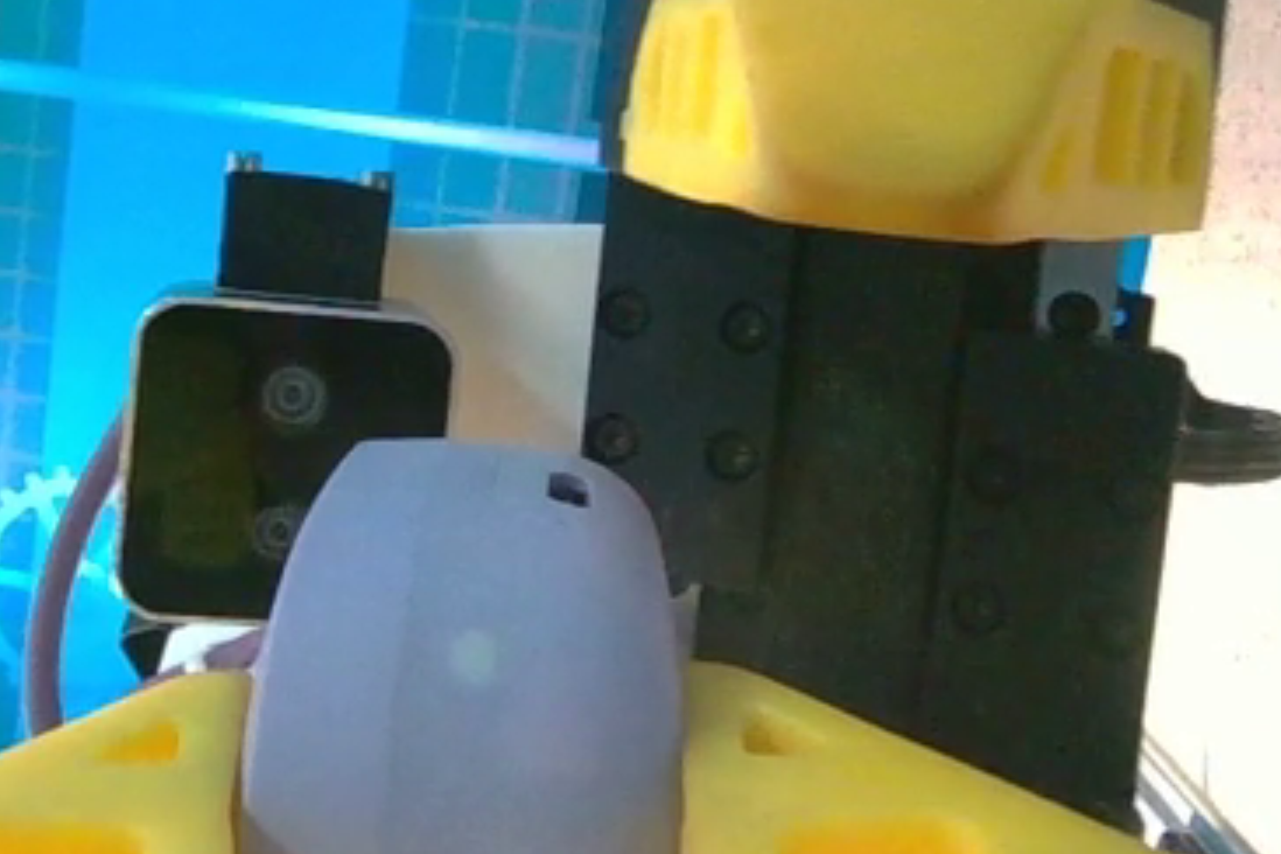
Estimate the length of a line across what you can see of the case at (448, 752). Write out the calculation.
Real size ≈ 2.5 cm
Endpoints: (243, 752), (680, 752)
Apparent size = 680 - 243 = 437 px
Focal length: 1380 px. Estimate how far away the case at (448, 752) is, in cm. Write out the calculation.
Depth = focal length · real size / apparent size = 1380 · 2.5 / 437 = 7.9 cm
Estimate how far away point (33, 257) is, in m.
0.83
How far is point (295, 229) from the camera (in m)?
0.18
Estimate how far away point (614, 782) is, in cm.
7.5
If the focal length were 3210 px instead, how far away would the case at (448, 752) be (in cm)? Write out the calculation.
Depth = focal length · real size / apparent size = 3210 · 2.5 / 437 = 18.4 cm
